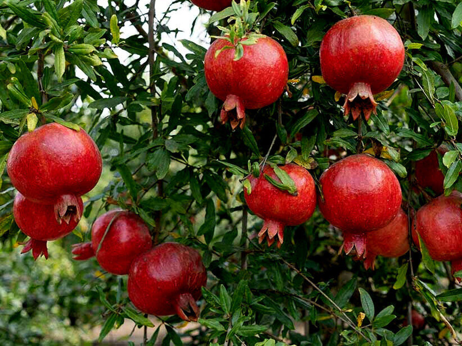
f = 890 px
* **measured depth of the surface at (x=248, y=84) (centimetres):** 94
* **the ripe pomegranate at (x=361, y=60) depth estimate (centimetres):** 93
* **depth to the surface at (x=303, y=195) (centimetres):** 98
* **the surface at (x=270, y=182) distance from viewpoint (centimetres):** 97
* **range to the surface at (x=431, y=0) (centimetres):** 105
